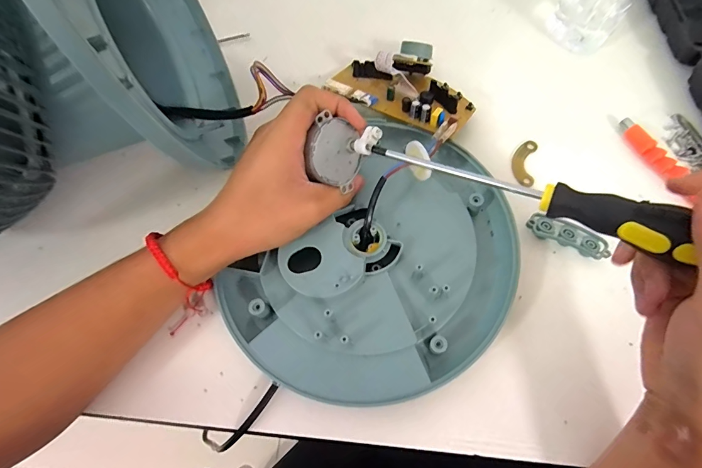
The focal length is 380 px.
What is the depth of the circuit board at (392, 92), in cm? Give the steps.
Edges: (353, 60), (471, 115)
Real size ≈ 12.7 cm
Size in pixels = √((471 − 353)² + (115 − 60)²) = 130 px
Distance from the camera = focal length × real size / size in pixels = 380 × 12.7 / 130 = 37.1 cm
